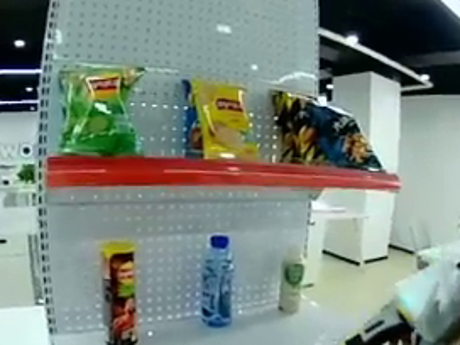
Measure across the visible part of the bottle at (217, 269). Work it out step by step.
True span ≈ 20.6 cm
Opposite edges: (215, 325), (219, 235)
Span in the image = √((219 − 215)² + (325 − 235)²) = 90 px
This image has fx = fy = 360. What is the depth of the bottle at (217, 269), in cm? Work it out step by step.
Distance = focal length × true span ÷ span in the image = 360 × 20.6 ÷ 90 = 82.4 cm
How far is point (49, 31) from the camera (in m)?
0.603
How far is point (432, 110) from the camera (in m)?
4.214
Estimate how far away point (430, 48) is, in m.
3.246
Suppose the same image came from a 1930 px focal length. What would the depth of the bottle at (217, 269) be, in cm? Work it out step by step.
Distance = focal length × true span ÷ span in the image = 1930 × 20.6 ÷ 90 = 441.8 cm
